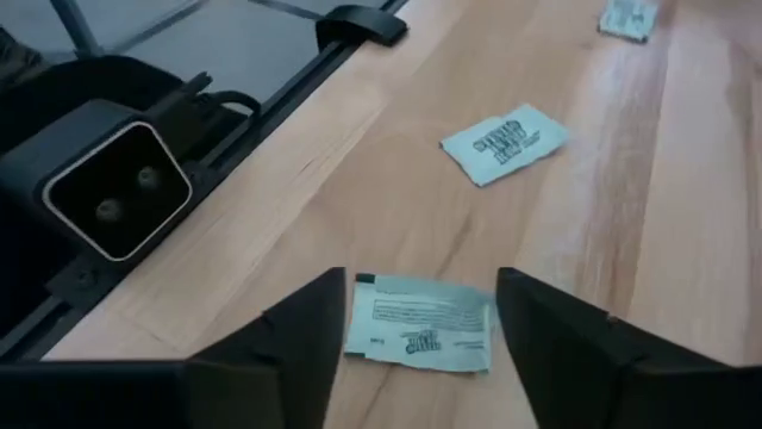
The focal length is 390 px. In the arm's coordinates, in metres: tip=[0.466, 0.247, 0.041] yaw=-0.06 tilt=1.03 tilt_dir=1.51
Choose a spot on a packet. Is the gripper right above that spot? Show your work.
Packet: at (419, 322)
Going straight down, the gripper lands at: (412, 333)
Gap right in the image ~ 0.003 m
Gap up in the image ~ 0.004 m
Image right, in the arm's axes = (cos(yaw), sin(yaw)) = (cos(-0.06), sin(-0.06)) = (0.998, -0.060)
Image up, in the arm's axes = (-sin(yaw), cos(yaw)) = (0.060, 0.998)
Move = gap right * image right + gap up * image up = 0.003 * (0.998, -0.060) + 0.004 * (0.060, 0.998) = (0.003, 0.004) m
Target = tip + move = (0.466, 0.247) + (0.003, 0.004) = (0.469, 0.251) m
Length of the move = sqrt(0.003**2 + 0.004**2) = 0.005 m
Lined up (within 0.02 m)? 0.005 < 0.02, so yes
